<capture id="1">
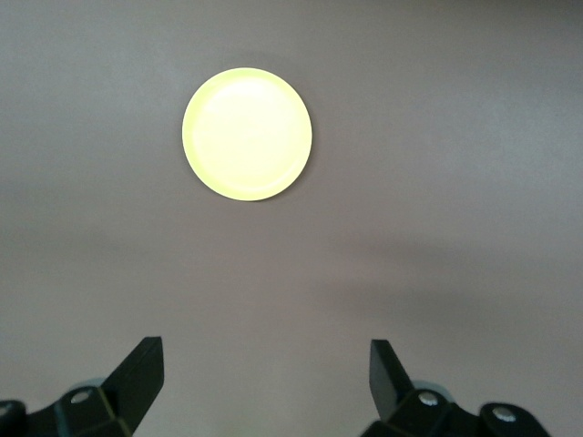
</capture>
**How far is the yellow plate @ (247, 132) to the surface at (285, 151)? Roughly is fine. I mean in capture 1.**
6 centimetres

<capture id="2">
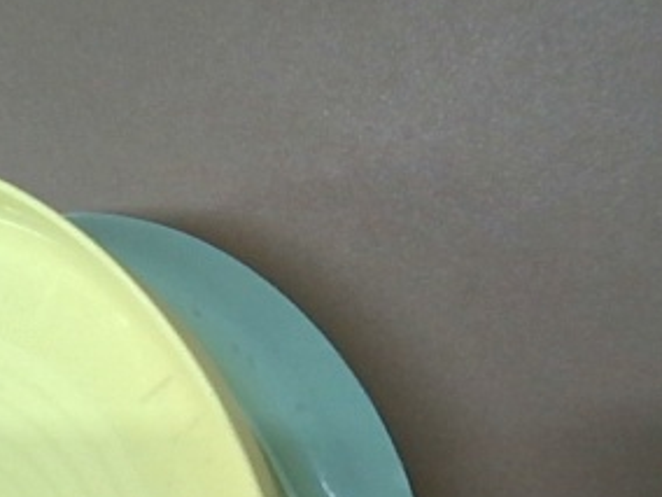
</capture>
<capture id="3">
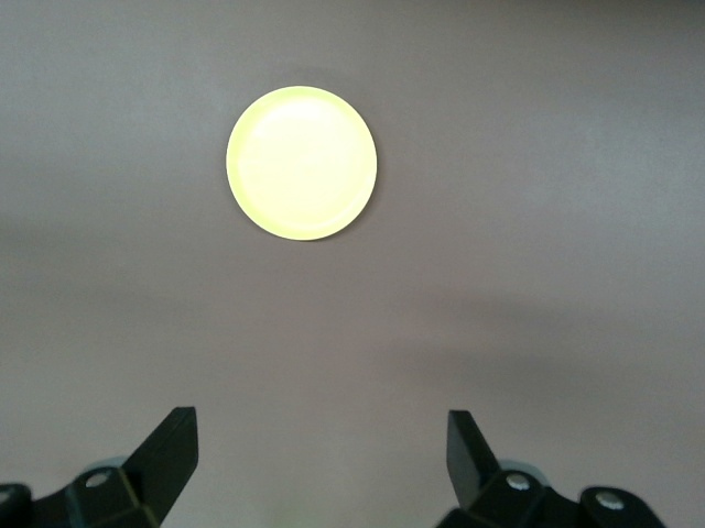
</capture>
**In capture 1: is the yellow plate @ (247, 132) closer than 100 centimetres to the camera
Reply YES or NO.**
YES

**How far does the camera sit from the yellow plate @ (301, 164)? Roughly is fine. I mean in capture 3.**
54 centimetres

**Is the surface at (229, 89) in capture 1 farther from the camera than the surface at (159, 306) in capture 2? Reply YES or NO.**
YES

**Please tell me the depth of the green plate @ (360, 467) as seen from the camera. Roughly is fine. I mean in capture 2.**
19 centimetres

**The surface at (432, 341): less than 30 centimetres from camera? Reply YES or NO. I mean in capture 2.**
YES

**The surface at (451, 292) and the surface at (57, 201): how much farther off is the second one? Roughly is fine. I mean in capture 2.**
4 centimetres

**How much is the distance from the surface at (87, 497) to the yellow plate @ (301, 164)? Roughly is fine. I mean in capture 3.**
47 centimetres

